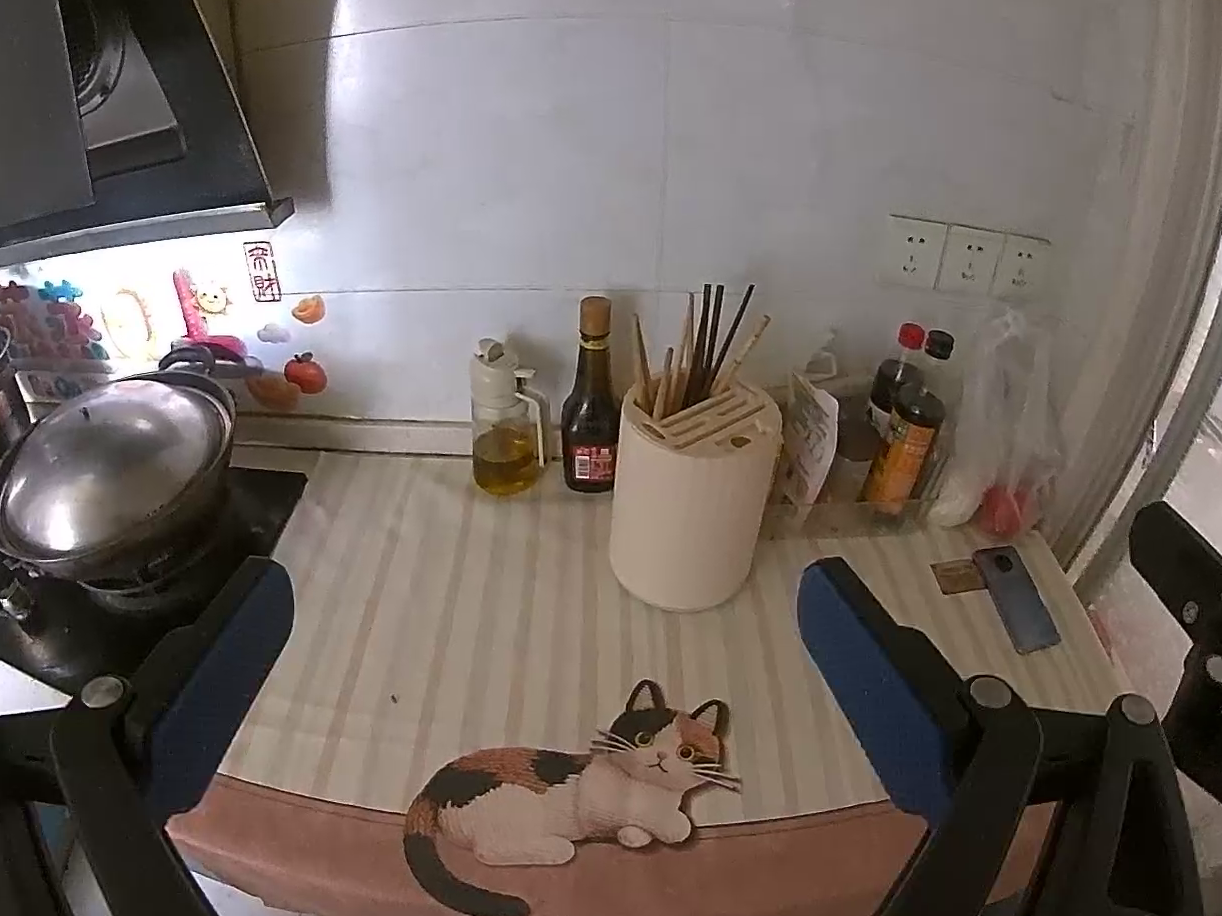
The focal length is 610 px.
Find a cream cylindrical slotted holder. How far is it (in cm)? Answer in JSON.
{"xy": [690, 499], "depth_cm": 49.8}
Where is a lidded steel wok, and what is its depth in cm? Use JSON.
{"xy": [113, 469], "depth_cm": 52.4}
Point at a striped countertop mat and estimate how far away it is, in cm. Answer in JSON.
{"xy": [438, 584], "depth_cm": 61.9}
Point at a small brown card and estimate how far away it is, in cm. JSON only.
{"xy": [958, 576], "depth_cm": 57.3}
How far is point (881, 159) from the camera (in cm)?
55.6
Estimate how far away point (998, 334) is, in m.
0.54
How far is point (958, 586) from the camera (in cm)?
56.2
